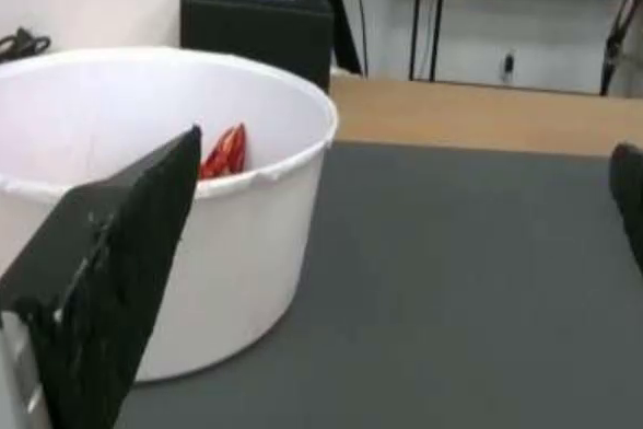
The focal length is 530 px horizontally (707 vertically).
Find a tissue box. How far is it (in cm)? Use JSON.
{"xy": [281, 32], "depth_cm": 71.6}
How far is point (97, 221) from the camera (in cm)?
9.4
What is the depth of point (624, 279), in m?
0.444
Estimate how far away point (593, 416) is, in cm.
31.5
